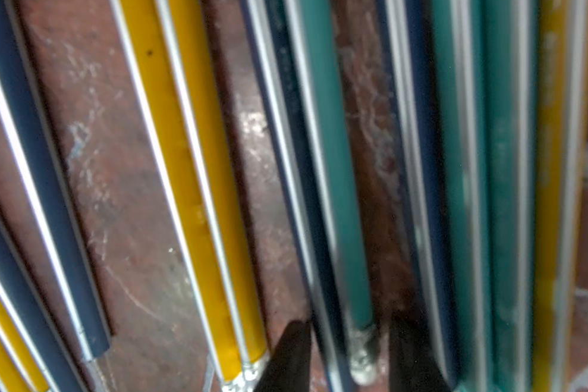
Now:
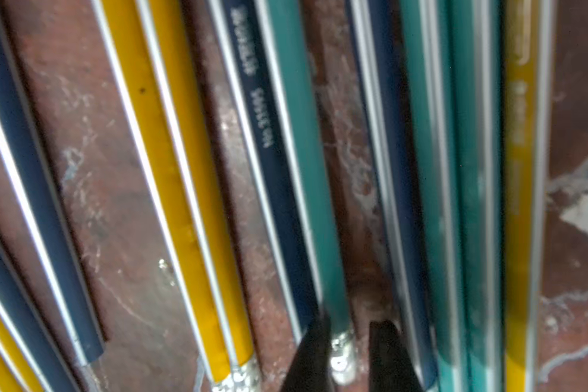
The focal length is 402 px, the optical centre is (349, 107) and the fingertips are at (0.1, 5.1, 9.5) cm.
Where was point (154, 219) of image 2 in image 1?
[163, 200]
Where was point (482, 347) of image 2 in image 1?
[510, 346]
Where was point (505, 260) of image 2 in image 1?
[537, 244]
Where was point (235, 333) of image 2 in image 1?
[247, 328]
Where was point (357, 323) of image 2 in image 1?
[379, 318]
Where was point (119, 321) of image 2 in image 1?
[126, 314]
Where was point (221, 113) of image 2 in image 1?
[234, 82]
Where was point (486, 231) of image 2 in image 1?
[518, 211]
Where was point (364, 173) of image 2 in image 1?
[388, 147]
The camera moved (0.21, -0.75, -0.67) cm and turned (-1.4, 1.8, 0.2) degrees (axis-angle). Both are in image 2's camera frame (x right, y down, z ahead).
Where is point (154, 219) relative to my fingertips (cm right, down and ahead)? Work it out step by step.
Same point in image 1: (163, 200)
Lens distortion: small
Corrected for the turn = (163, 200) rotated by (1.4, -1.8, -0.2) degrees = (149, 192)
Parallax in y = 192 - 219 = -27 px
Pixels from centre = 192 - 107 = 85 px
Depth = (focal length * move down - pixels from centre * move ahead) / parallax = (402 * (-0.75) - 85 * (-0.67)) / (-27) = (-301.5 - (-56.95)) / (-27) = -244.55 / (-27) = 9.1 cm
Right of the camera ~ -4.4 cm
Down from the camera ~ 2.3 cm
Offset = (right, down, depth) - fingertips = (-4.4, 2.3, 9.1) - (0.1, 5.1, 9.5) = (-4.5, -2.8, -0.4) cm
Would the fingertips close on that exact spot? no
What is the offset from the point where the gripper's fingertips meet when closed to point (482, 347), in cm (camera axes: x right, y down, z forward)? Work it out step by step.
Same point in image 1: (510, 346)
Lens distortion: small
Corrected for the turn = (510, 346) rotated by (1.4, -1.8, -0.2) degrees = (494, 330)
Parallax in y = 330 - 347 = -17 px
Pixels from centre = 330 - 107 = 223 px
Depth = (focal length * move down - pixels from centre * move ahead) / parallax = (402 * (-0.75) - 223 * (-0.67)) / (-17) = (-301.5 - (-149.41)) / (-17) = -152.09 / (-17) = 8.9 cm
Right of the camera ~ 3.0 cm
Down from the camera ~ 4.9 cm
Offset = (right, down, depth) - fingertips = (3.0, 4.9, 8.9) - (0.1, 5.1, 9.5) = (2.9, -0.2, -0.6) cm
Would the fingertips close on that exact spot? maybe
